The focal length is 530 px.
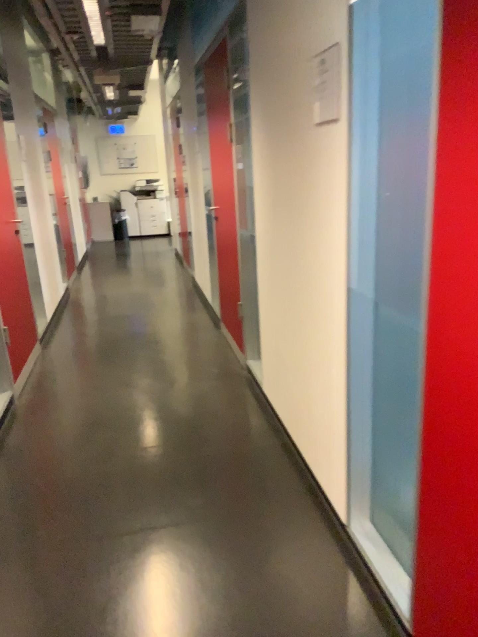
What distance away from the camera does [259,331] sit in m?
2.87

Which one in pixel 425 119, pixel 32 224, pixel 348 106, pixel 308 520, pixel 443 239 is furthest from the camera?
pixel 32 224

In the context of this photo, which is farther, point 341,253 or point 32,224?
point 32,224

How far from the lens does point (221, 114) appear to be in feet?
11.5

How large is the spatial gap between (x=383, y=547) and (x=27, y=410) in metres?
2.29

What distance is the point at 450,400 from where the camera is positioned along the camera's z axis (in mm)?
1165

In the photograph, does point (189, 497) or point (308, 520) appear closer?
point (308, 520)

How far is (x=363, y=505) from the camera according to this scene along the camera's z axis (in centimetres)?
192

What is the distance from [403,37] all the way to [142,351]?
318 cm

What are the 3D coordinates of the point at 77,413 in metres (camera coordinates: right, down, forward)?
(-0.96, 0.60, 3.12)

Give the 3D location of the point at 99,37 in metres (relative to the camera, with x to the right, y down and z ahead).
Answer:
(-0.96, -1.91, 3.65)

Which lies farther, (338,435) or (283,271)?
(283,271)

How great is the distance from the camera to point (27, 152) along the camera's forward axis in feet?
14.6

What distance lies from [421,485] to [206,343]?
3029mm

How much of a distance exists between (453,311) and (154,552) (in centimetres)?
145

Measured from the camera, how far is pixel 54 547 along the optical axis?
2.01 m

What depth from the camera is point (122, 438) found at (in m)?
2.80

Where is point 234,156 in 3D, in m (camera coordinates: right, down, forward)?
(-0.02, -0.97, 3.30)

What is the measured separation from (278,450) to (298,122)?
5.06 feet

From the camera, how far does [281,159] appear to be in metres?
2.22

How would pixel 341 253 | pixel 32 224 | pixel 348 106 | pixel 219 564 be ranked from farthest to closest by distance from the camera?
pixel 32 224 > pixel 219 564 > pixel 341 253 > pixel 348 106

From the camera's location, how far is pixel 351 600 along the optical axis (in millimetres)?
1705

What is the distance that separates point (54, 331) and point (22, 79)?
83.5 inches
